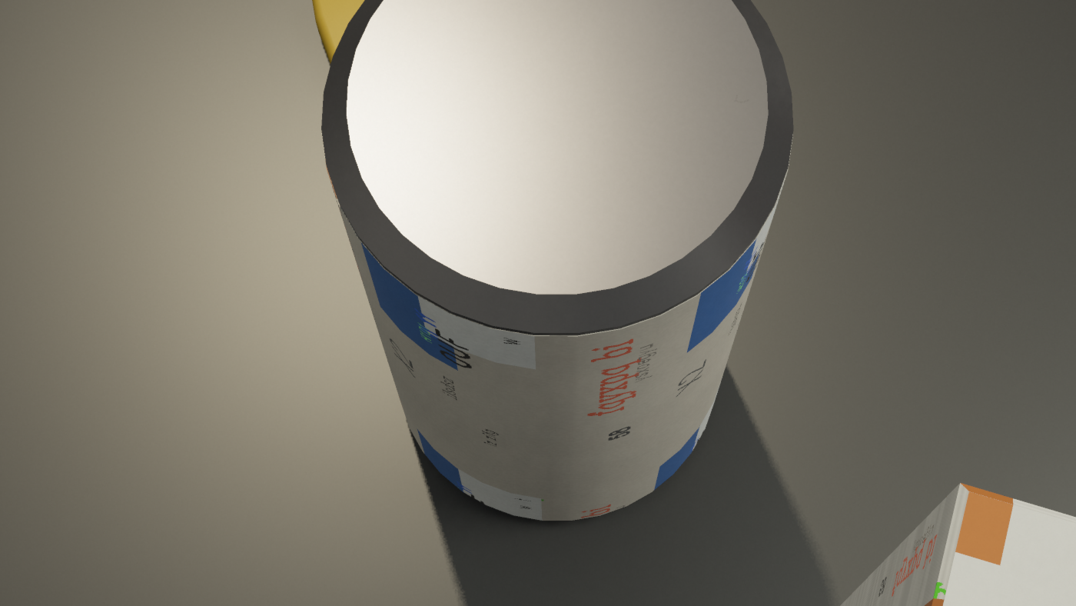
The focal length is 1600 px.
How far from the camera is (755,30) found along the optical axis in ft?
0.737

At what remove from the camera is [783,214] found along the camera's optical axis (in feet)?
1.137

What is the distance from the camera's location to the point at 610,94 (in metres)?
0.220

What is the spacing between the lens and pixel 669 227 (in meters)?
0.213

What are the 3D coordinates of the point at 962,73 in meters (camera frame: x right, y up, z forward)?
(0.095, 0.051, 0.358)

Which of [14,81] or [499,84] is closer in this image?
[499,84]

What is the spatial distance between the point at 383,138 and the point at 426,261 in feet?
0.062

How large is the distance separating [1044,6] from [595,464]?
0.165 m

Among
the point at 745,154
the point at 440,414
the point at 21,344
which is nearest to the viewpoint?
the point at 745,154

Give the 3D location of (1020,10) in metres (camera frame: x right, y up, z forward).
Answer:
(0.109, 0.066, 0.363)

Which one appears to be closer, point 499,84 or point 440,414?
point 499,84

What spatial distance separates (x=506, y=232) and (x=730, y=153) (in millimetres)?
32

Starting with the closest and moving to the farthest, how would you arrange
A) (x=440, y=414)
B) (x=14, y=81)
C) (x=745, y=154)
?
(x=745, y=154) → (x=440, y=414) → (x=14, y=81)

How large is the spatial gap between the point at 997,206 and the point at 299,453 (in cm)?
15.8

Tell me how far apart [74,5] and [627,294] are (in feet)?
0.676

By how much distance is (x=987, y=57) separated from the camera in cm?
35.9

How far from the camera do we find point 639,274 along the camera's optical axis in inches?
8.31

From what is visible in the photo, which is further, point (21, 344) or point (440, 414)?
point (21, 344)

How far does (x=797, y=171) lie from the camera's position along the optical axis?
1.148 feet

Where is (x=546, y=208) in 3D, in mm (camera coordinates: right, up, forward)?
(1, 13, 214)

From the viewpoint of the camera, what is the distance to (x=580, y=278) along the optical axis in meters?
0.211

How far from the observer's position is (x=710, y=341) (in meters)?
0.245

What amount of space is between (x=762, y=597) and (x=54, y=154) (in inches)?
7.09
